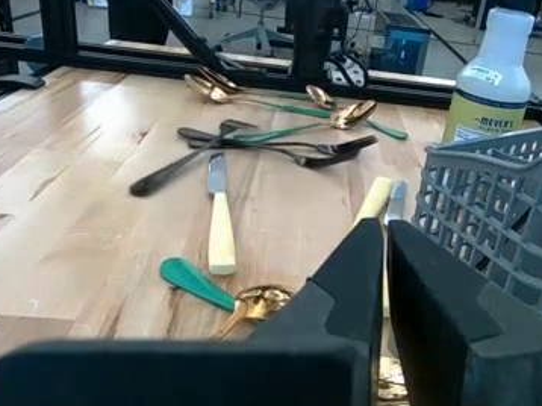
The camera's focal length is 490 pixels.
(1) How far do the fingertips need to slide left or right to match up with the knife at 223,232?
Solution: Left by 4.0 inches
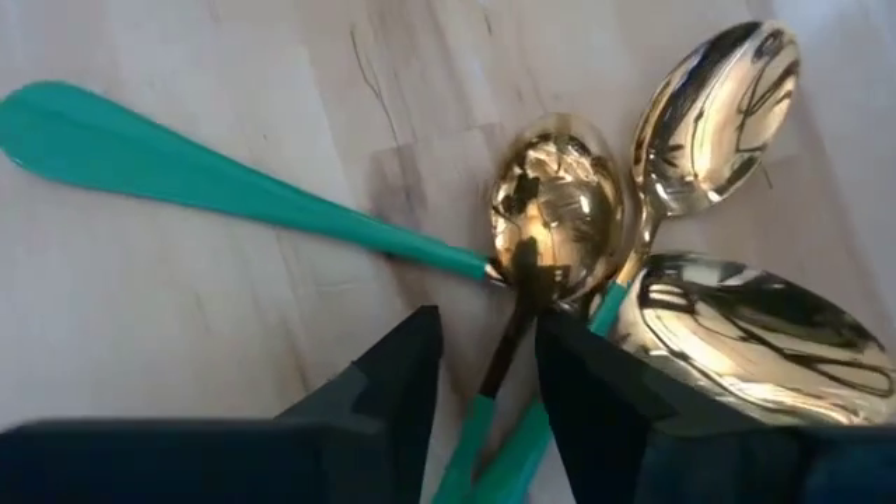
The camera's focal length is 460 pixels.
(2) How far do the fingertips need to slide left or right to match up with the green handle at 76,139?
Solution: Left by 3.6 inches
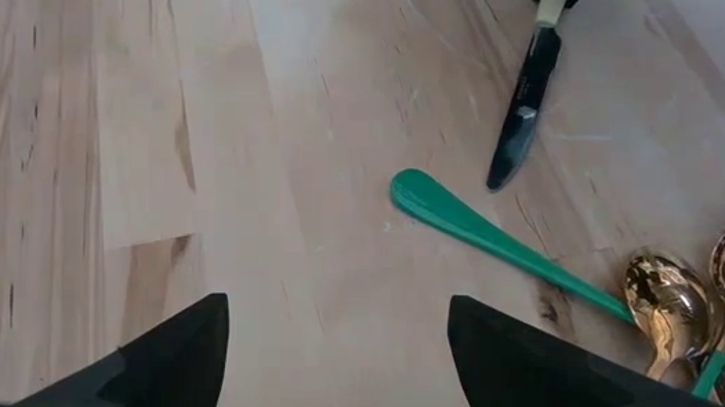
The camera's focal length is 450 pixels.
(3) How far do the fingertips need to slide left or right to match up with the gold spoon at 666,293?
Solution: Right by 5.5 inches
